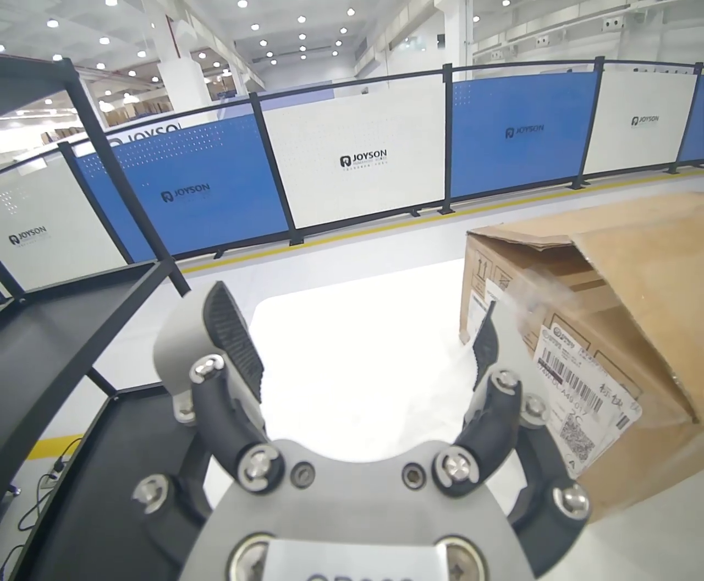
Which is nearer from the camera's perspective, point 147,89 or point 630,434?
point 630,434

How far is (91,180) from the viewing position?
1.90 m

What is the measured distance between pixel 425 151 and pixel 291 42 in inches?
165.66

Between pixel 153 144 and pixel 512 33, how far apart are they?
16.532ft

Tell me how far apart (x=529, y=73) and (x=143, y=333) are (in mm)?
3554

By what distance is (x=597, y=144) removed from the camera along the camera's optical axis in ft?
7.92

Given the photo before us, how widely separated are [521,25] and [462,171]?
3516mm

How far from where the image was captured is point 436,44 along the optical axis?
379.8 cm

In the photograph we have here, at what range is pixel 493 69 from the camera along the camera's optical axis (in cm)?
203.9

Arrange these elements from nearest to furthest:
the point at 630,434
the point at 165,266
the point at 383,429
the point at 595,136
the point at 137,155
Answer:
the point at 630,434 < the point at 383,429 < the point at 165,266 < the point at 137,155 < the point at 595,136

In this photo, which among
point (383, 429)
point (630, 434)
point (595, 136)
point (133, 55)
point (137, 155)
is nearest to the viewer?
point (630, 434)

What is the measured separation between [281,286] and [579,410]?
69.52 inches

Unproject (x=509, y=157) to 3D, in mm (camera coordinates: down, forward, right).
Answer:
(-1241, 2376, 1390)

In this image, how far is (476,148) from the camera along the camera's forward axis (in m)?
2.30

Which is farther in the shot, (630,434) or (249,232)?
(249,232)

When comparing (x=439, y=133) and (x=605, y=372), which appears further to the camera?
(x=439, y=133)

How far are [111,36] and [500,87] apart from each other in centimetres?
527.3

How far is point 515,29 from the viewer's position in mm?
3551

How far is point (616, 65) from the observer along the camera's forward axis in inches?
80.31

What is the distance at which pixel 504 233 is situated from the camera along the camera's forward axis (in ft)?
0.77

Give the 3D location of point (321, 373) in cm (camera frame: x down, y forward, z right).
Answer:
(11.7, 37.2, -5.3)

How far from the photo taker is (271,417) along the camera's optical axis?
326mm

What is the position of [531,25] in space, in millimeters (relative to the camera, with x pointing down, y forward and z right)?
(-3958, 3482, 2547)
